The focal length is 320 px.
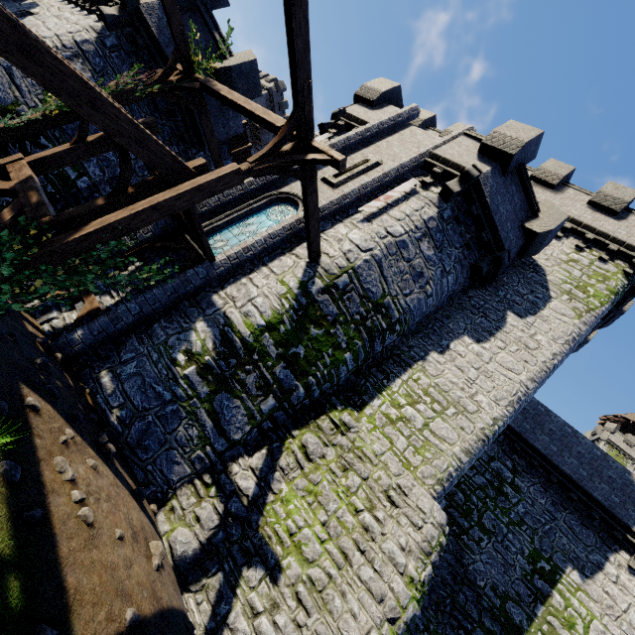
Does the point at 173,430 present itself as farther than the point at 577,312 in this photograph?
No

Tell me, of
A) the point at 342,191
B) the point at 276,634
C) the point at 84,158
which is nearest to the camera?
the point at 276,634

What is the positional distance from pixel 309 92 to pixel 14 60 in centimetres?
451

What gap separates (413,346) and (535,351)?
4.30m

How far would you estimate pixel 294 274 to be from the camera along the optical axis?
950 cm

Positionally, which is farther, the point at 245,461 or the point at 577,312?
the point at 577,312

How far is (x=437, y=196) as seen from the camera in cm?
1146

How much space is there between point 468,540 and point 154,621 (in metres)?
15.5

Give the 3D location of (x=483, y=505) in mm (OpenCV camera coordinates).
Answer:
(8244, 9327, 15750)

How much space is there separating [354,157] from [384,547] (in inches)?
525

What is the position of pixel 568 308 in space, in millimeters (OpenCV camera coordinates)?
(9826, -370, 12453)

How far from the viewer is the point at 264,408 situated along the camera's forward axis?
880 centimetres

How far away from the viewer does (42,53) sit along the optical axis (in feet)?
15.0

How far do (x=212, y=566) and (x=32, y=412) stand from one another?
17.1 ft

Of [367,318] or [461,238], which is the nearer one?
[367,318]

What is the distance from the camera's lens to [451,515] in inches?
613

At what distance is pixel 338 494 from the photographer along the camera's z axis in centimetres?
841

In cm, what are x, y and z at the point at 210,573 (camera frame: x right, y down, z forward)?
(-238, 572, 708)

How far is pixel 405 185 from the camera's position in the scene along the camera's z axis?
1147 centimetres

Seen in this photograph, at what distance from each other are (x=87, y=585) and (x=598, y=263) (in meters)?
18.8

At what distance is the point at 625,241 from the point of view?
1385 centimetres

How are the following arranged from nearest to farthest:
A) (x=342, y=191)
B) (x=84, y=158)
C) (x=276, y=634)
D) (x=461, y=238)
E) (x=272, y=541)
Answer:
(x=276, y=634) → (x=272, y=541) → (x=84, y=158) → (x=342, y=191) → (x=461, y=238)

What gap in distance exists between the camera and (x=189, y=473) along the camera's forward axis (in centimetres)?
802
